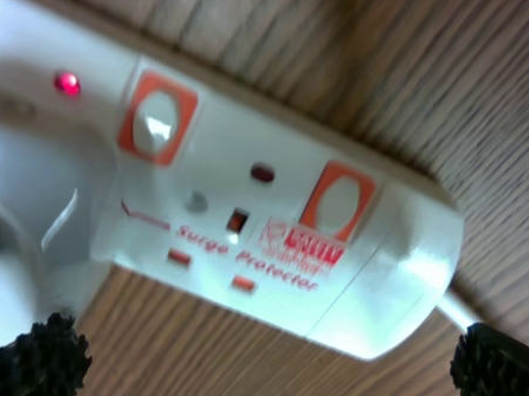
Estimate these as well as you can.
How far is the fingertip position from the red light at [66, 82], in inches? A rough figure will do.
3 inches.
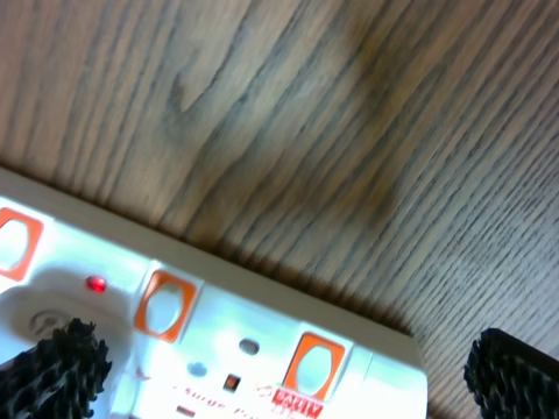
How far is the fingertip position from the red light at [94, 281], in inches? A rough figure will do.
3 inches.
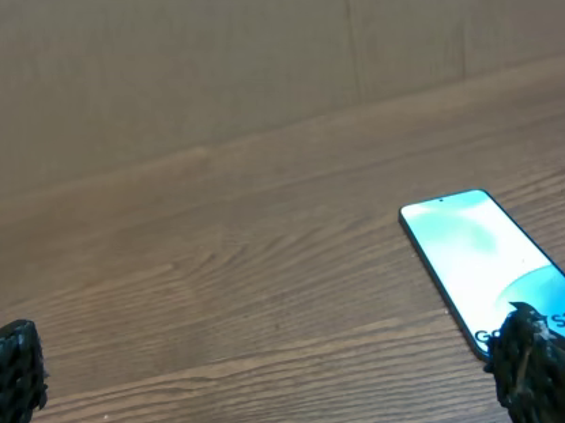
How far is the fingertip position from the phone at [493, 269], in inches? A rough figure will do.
10 inches.
